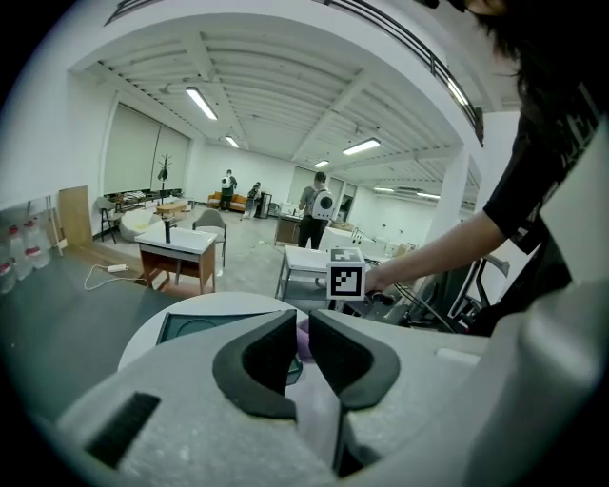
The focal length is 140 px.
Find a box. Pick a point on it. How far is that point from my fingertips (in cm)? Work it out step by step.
Where the fingertips would meet: at (315, 306), depth ≈ 11.0 cm
Box: at (347, 262), depth ≈ 23.2 cm
Ahead = object depth − fingertip depth = 23.2 − 11.0 = 12.2 cm
Right of the fingertips ≈ 6.3 cm
Down from the fingertips ≈ -1.6 cm
Total distance = √(ahead² + right² + down²) = √(12.2² + 6.3² + (-1.6)²) = 13.8 cm
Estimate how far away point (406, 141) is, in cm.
211.9
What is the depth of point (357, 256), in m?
0.249
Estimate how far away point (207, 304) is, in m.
0.341
